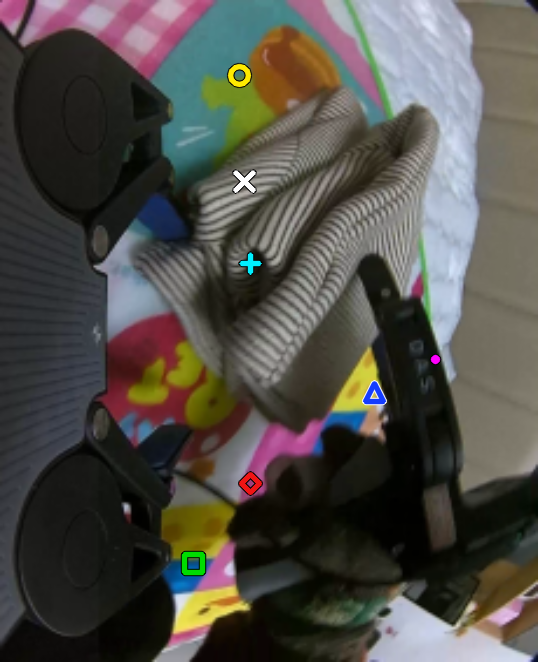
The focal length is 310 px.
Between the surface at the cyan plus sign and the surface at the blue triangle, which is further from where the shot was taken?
The surface at the blue triangle.
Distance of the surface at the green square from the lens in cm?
26.2 cm.
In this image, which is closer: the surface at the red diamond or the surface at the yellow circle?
The surface at the yellow circle.
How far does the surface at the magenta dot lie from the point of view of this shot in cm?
10.3 cm.
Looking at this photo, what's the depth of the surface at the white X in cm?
12.2 cm.
